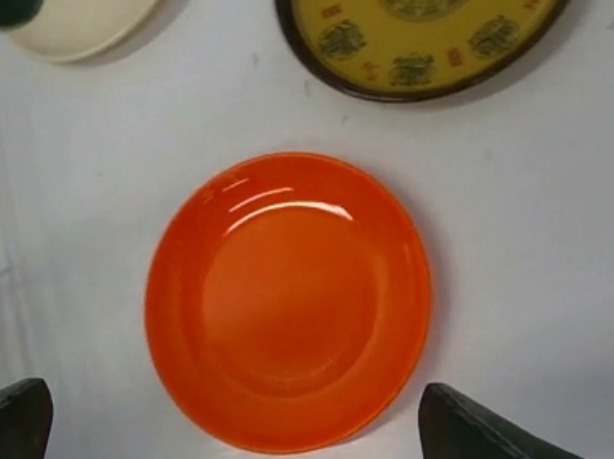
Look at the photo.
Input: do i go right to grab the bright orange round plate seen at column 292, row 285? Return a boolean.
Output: true
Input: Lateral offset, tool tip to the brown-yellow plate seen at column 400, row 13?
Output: The side offset from the fingertips to the brown-yellow plate seen at column 400, row 13 works out to 3.0 inches right.
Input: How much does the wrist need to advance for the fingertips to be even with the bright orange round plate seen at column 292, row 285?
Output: Ignoring sideways offset, the bright orange round plate seen at column 292, row 285 is ahead of the fingertips along the approach axis by 5.6 inches.
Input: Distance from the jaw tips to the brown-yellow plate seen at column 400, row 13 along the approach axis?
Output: Looking down the gripper's axis, the fingertips are behind the brown-yellow plate seen at column 400, row 13 by 9.5 inches.
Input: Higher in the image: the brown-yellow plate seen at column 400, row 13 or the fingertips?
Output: The brown-yellow plate seen at column 400, row 13 is higher in the image.
